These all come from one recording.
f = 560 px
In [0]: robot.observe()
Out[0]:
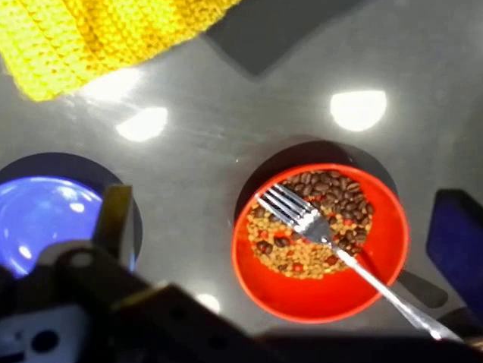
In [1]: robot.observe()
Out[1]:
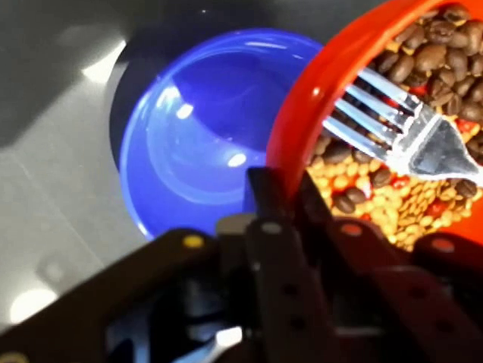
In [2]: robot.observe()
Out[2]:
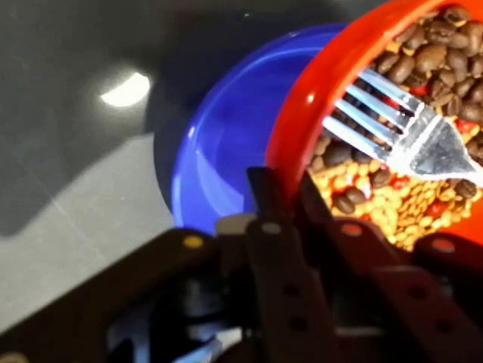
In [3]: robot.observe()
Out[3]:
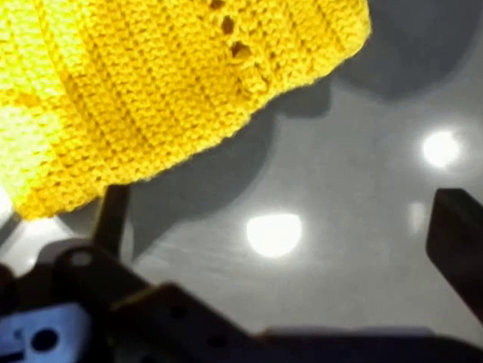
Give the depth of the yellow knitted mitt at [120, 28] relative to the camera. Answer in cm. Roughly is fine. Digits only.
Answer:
34
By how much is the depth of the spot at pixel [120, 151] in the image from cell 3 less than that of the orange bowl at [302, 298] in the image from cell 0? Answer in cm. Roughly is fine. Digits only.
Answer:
13
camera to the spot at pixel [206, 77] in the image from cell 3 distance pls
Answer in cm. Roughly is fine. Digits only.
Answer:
36
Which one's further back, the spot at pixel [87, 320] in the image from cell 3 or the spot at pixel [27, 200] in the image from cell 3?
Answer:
spot at pixel [27, 200] in the image from cell 3
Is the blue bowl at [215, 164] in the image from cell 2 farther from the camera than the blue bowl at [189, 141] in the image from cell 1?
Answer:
no
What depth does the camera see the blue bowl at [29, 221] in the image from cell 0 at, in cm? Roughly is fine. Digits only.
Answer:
46
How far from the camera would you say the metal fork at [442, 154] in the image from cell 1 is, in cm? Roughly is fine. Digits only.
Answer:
20
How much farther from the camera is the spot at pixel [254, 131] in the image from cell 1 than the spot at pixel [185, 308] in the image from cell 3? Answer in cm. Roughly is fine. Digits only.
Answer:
25
